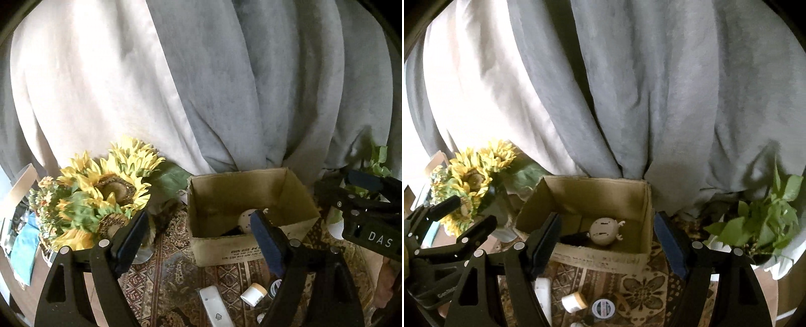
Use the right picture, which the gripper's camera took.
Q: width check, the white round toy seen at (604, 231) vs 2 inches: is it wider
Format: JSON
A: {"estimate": true}
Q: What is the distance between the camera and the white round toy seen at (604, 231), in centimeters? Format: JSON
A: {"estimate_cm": 32.5}
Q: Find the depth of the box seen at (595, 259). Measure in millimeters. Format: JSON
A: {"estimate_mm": 215}
